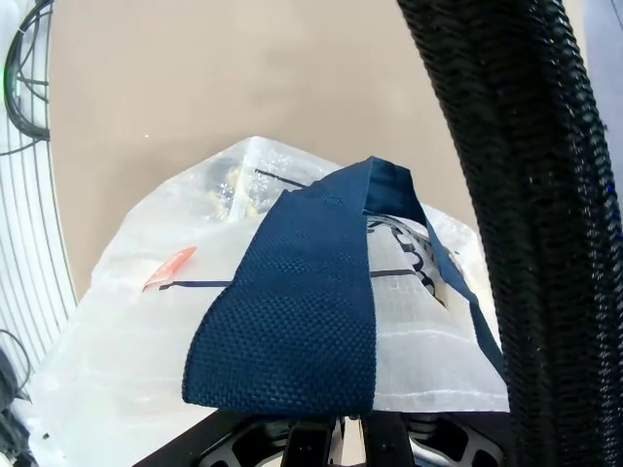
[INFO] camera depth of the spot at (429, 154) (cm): 31.2
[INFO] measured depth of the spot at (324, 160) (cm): 31.1
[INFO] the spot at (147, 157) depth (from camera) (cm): 30.9
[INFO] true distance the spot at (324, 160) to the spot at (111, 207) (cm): 21.6
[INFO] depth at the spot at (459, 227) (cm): 31.8
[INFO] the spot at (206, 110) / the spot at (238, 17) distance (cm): 9.3
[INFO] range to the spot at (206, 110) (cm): 29.9
